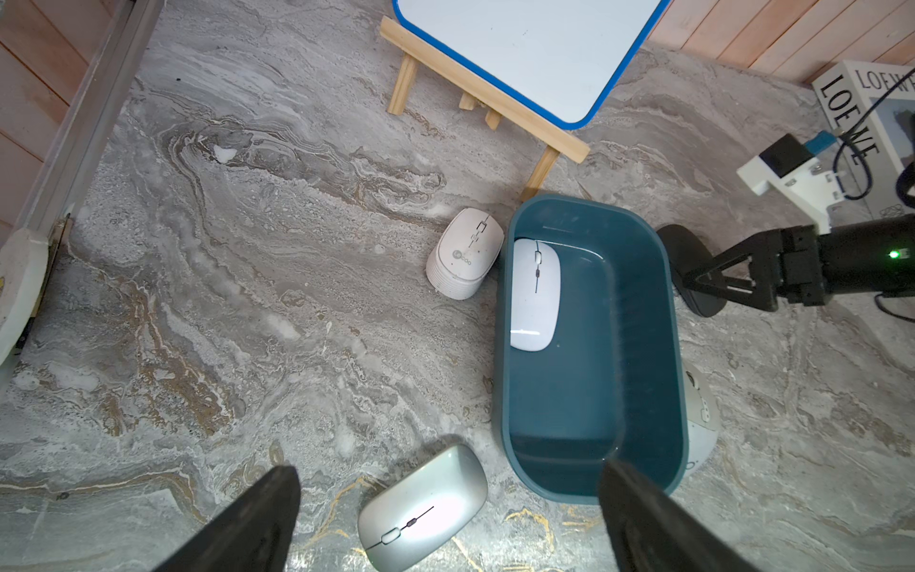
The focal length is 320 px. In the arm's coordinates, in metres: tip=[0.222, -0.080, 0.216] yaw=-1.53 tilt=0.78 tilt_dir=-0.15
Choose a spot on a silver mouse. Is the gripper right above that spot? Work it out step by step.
Silver mouse: pixel (411, 519)
Going straight down, the gripper lands at: (408, 419)
Error right in the picture ≈ 0.004 m
Error up in the picture ≈ -0.068 m
Picture right, in the arm's axes = (cos(yaw), sin(yaw)) = (cos(-1.53), sin(-1.53)) = (0.041, -0.999)
Picture up, in the arm's axes = (-sin(yaw), cos(yaw)) = (0.999, 0.041)
Move = error right × picture right + error up × picture up = 0.004 × (0.041, -0.999) + (-0.068) × (0.999, 0.041) = (-0.068, -0.007) m
Target = tip + move = (0.222, -0.080) + (-0.068, -0.007) = (0.154, -0.087) m
Distance to move = √((-0.068)² + (-0.007)²) = 0.068 m
Lined up (within 0.02 m)? 0.068 ≥ 0.02, so no
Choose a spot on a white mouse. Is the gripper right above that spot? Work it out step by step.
White mouse: pixel (535, 267)
Going straight down, the gripper lands at: (408, 419)
Error right in the picture ≈ 0.115 m
Error up in the picture ≈ 0.130 m
Picture right, in the arm's axes = (cos(yaw), sin(yaw)) = (cos(-1.53), sin(-1.53)) = (0.041, -0.999)
Picture up, in the arm's axes = (-sin(yaw), cos(yaw)) = (0.999, 0.041)
Move = error right × picture right + error up × picture up = 0.115 × (0.041, -0.999) + 0.130 × (0.999, 0.041) = (0.135, -0.110) m
Target = tip + move = (0.222, -0.080) + (0.135, -0.110) = (0.357, -0.190) m
Distance to move = √(0.135² + (-0.110)²) = 0.174 m
Lined up (within 0.02 m)? 0.174 ≥ 0.02, so no
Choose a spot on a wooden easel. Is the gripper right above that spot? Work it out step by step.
Wooden easel: pixel (481, 92)
Going straight down, the gripper lands at: (408, 419)
Error right in the picture ≈ 0.050 m
Error up in the picture ≈ 0.266 m
Picture right, in the arm's axes = (cos(yaw), sin(yaw)) = (cos(-1.53), sin(-1.53)) = (0.041, -0.999)
Picture up, in the arm's axes = (-sin(yaw), cos(yaw)) = (0.999, 0.041)
Move = error right × picture right + error up × picture up = 0.050 × (0.041, -0.999) + 0.266 × (0.999, 0.041) = (0.268, -0.039) m
Target = tip + move = (0.222, -0.080) + (0.268, -0.039) = (0.490, -0.119) m
Distance to move = √(0.268² + (-0.039)²) = 0.271 m
Lined up (within 0.02 m)? 0.271 ≥ 0.02, so no
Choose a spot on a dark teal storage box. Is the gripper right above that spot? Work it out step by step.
Dark teal storage box: pixel (586, 398)
Going straight down, the gripper lands at: (408, 419)
Error right in the picture ≈ 0.175 m
Error up in the picture ≈ 0.017 m
Picture right, in the arm's axes = (cos(yaw), sin(yaw)) = (cos(-1.53), sin(-1.53)) = (0.041, -0.999)
Picture up, in the arm's axes = (-sin(yaw), cos(yaw)) = (0.999, 0.041)
Move = error right × picture right + error up × picture up = 0.175 × (0.041, -0.999) + 0.017 × (0.999, 0.041) = (0.024, -0.174) m
Target = tip + move = (0.222, -0.080) + (0.024, -0.174) = (0.246, -0.254) m
Distance to move = √(0.024² + (-0.174)²) = 0.176 m
Lined up (within 0.02 m)? 0.176 ≥ 0.02, so no
